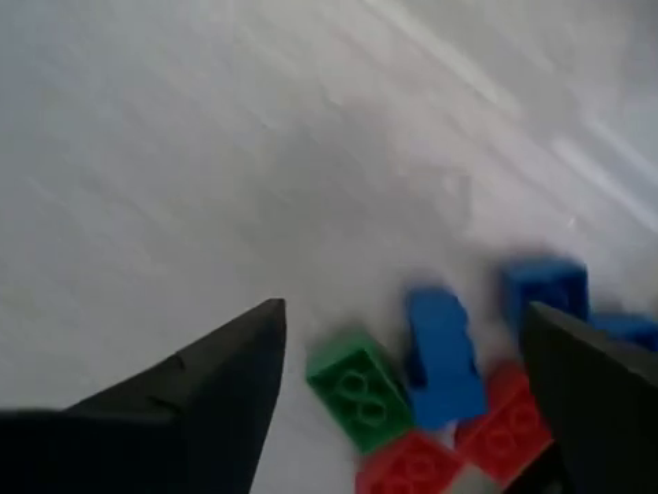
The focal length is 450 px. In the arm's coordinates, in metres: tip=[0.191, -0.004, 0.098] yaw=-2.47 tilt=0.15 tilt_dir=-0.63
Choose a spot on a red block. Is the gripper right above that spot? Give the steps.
Red block: pixel (509, 420)
Going straight down, the gripper lands at: (393, 238)
Error right in the image ≈ 0.057 m
Error up in the image ≈ -0.085 m
Image right, in the arm's axes = (cos(yaw), sin(yaw)) = (cos(-2.47), sin(-2.47)) = (-0.783, -0.622)
Image up, in the arm's axes = (-sin(yaw), cos(yaw)) = (0.622, -0.783)
Move = error right * image right + error up * image up = 0.057 * (-0.783, -0.622) + (-0.085) * (0.622, -0.783) = (-0.098, 0.031) m
Target = tip + move = (0.191, -0.004) + (-0.098, 0.031) = (0.093, 0.027) m
Distance to move = sqrt((-0.098)^2 + 0.031^2) = 0.103 m
Lined up (within 0.02 m)? 0.103 >= 0.02, so no
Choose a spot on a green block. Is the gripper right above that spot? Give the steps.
Green block: pixel (358, 393)
Going straight down, the gripper lands at: (393, 238)
Error right in the image ≈ -0.014 m
Error up in the image ≈ -0.068 m
Image right, in the arm's axes = (cos(yaw), sin(yaw)) = (cos(-2.47), sin(-2.47)) = (-0.783, -0.622)
Image up, in the arm's axes = (-sin(yaw), cos(yaw)) = (0.622, -0.783)
Move = error right * image right + error up * image up = -0.014 * (-0.783, -0.622) + (-0.068) * (0.622, -0.783) = (-0.031, 0.062) m
Target = tip + move = (0.191, -0.004) + (-0.031, 0.062) = (0.160, 0.058) m
Distance to move = sqrt((-0.031)^2 + 0.062^2) = 0.069 m
Lined up (within 0.02 m)? 0.069 >= 0.02, so no
